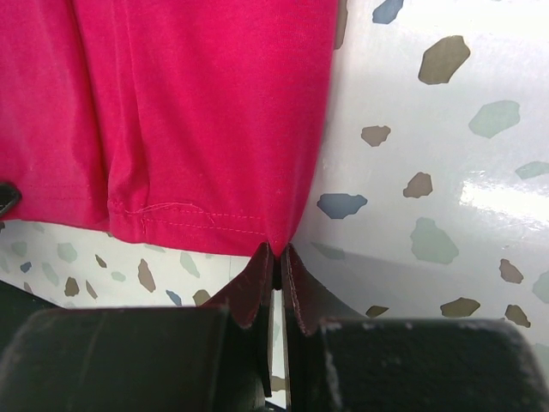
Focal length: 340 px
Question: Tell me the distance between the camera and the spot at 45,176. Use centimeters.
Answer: 18.8

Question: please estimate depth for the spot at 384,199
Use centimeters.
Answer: 12.8

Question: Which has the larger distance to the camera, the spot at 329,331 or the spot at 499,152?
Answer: spot at 499,152

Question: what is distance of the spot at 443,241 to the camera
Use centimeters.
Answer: 12.4

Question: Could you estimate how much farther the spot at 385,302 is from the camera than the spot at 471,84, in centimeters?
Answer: 3.5

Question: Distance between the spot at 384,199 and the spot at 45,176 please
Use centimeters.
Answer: 18.3

